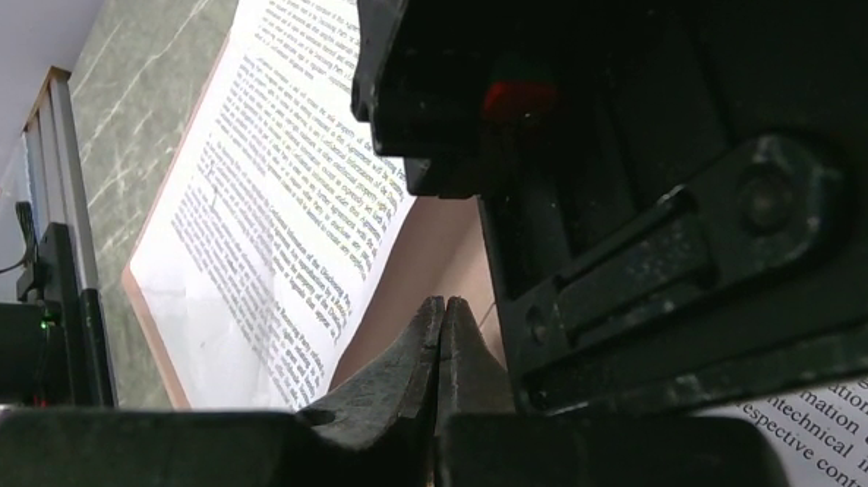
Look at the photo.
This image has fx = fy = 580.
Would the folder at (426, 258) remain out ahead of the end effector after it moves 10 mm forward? Yes
